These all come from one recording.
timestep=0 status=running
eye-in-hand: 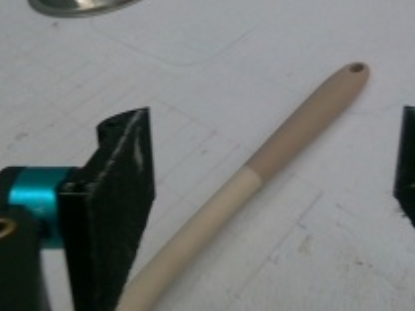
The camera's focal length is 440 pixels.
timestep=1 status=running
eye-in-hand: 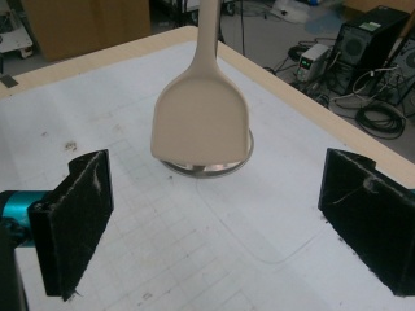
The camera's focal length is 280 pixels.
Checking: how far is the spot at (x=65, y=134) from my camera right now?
Approx. 40.9 centimetres
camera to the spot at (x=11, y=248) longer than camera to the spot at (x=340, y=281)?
No
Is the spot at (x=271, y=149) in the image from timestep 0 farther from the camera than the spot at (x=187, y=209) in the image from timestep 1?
No
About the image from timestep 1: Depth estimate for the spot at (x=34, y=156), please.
Approx. 37.6 centimetres
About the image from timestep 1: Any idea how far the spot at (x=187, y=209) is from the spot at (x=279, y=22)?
Approx. 233.8 centimetres
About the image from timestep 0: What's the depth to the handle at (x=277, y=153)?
Approx. 23.5 centimetres
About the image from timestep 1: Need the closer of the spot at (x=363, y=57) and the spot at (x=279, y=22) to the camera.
The spot at (x=363, y=57)
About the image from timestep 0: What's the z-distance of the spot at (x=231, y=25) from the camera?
Approx. 35.3 centimetres
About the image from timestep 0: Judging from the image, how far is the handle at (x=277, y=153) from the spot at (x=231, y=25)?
Approx. 16.0 centimetres
